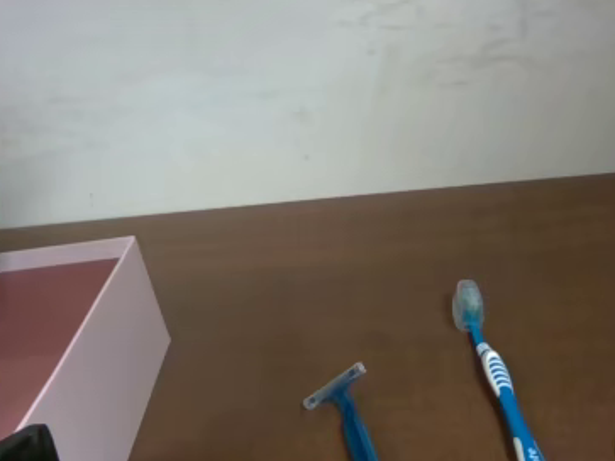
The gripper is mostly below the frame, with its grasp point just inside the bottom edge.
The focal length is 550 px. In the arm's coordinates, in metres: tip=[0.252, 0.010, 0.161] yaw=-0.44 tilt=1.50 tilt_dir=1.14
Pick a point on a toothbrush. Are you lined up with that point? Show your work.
Toothbrush: pixel (468, 307)
Spot straight below the gripper: below the picture
Offset right in the picture ≈ 0.083 m
Offset up in the picture ≈ 0.254 m
Picture right, in the arm's axes = (cos(yaw), sin(yaw)) = (cos(-0.44), sin(-0.44)) = (0.905, -0.426)
Picture up, in the arm's axes = (-sin(yaw), cos(yaw)) = (0.426, 0.905)
Move = offset right * picture right + offset up * picture up = 0.083 * (0.905, -0.426) + 0.254 * (0.426, 0.905) = (0.183, 0.195) m
Target = tip + move = (0.252, 0.010) + (0.183, 0.195) = (0.435, 0.205) m
Distance to move = sqrt(0.183^2 + 0.195^2) = 0.267 m
Lined up (within 0.02 m)? 0.267 >= 0.02, so no
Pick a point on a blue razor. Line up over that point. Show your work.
Blue razor: pixel (332, 392)
Spot straight below the gripper: below the picture
Offset right in the picture ≈ -0.015 m
Offset up in the picture ≈ 0.195 m
Picture right, in the arm's axes = (cos(yaw), sin(yaw)) = (cos(-0.44), sin(-0.44)) = (0.905, -0.426)
Picture up, in the arm's axes = (-sin(yaw), cos(yaw)) = (0.426, 0.905)
Move = offset right * picture right + offset up * picture up = -0.015 * (0.905, -0.426) + 0.195 * (0.426, 0.905) = (0.069, 0.183) m
Target = tip + move = (0.252, 0.010) + (0.069, 0.183) = (0.321, 0.193) m
Distance to move = sqrt(0.069^2 + 0.183^2) = 0.196 m
Already lined up (within 0.02 m)? 0.196 >= 0.02, so no
